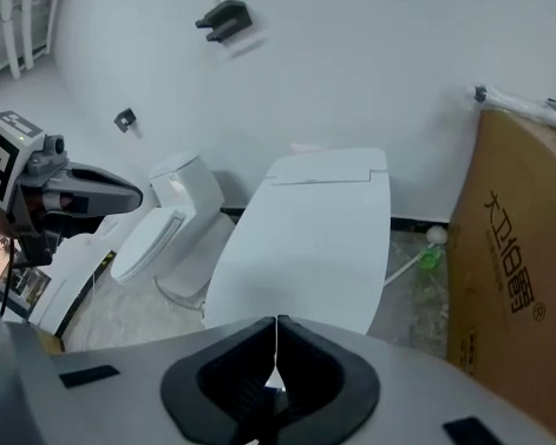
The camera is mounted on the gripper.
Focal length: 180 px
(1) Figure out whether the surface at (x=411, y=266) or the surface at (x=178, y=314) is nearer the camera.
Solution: surface at (x=411, y=266)
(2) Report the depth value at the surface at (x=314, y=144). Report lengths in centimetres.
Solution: 73.4
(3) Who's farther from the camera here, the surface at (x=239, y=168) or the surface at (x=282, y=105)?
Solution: surface at (x=239, y=168)
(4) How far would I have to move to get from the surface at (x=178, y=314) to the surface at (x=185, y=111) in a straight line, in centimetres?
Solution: 117.6
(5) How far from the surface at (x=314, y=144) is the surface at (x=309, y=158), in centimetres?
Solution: 17.1
